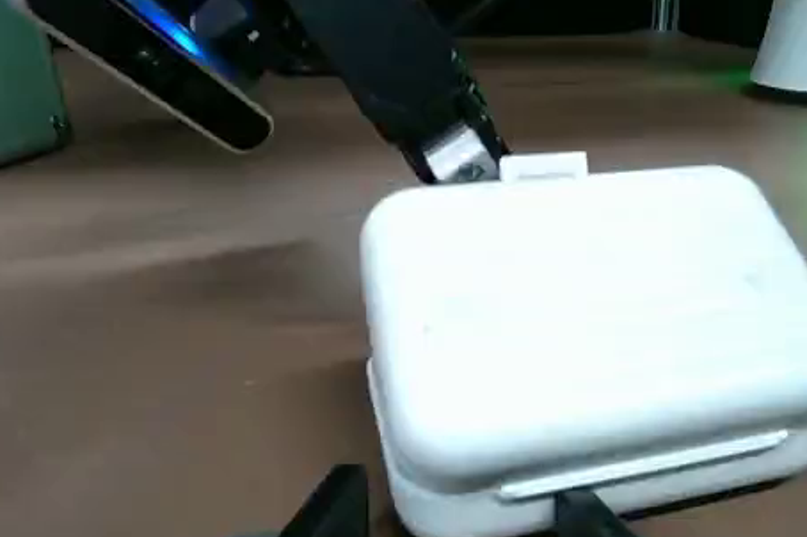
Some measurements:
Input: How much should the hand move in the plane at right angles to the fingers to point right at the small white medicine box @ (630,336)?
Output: Right: 36mm, then up: 38mm
